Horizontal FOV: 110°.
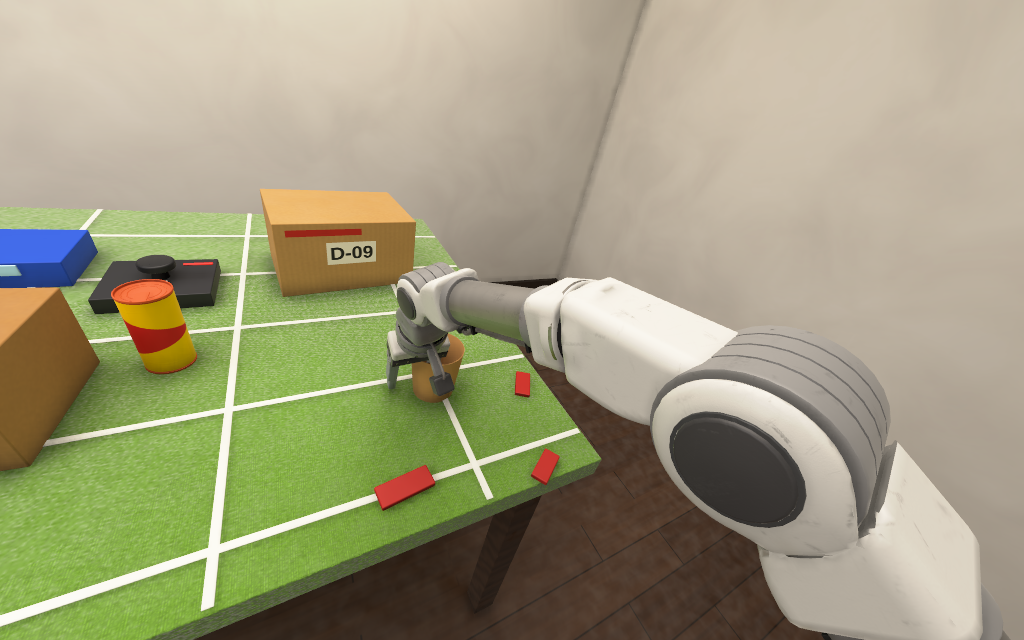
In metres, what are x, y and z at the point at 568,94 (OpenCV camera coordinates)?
(0.289, -1.155, 1.853)

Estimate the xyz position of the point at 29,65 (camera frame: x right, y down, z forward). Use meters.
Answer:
(-1.414, -0.746, 1.060)

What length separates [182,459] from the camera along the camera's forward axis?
1.480ft

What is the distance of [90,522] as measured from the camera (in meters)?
0.381

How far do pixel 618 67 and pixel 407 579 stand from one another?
238.1cm

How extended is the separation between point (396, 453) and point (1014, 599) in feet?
5.595

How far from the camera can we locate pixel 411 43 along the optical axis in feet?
4.723

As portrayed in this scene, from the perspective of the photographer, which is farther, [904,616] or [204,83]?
[204,83]

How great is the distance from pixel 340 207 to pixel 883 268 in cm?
158.9

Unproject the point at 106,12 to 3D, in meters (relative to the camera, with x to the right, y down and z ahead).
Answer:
(-1.198, -0.908, 1.069)

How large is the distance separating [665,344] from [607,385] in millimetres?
46

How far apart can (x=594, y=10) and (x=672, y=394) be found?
2.123 m

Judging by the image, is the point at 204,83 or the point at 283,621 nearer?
the point at 283,621

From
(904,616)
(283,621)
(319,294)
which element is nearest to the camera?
(904,616)

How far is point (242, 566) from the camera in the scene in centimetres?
37.7

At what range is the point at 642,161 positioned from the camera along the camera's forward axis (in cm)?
187.4

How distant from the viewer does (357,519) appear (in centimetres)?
43.6

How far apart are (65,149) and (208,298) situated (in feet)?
3.779

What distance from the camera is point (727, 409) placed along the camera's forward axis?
0.158 meters

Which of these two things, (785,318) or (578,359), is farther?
(785,318)

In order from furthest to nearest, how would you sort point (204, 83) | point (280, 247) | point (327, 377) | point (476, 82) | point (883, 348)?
point (476, 82), point (204, 83), point (883, 348), point (280, 247), point (327, 377)

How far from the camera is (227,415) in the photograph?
50.9 cm

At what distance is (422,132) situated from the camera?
1.643 metres
